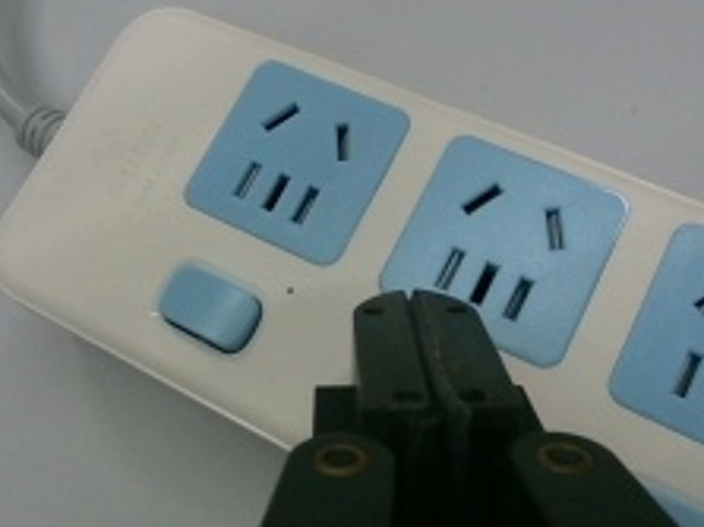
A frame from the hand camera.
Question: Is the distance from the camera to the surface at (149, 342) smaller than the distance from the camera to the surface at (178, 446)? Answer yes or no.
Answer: Yes

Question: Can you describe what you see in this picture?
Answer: My dark gripper is in front of a white power strip with light blue socket panels and a blue switch, lying on a plain pale grey surface.

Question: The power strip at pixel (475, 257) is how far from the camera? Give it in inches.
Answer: The z-distance from the camera to the power strip at pixel (475, 257) is 5 inches.

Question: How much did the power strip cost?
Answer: I can't tell its price from the photo.

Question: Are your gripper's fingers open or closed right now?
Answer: Closed, or very nearly so.

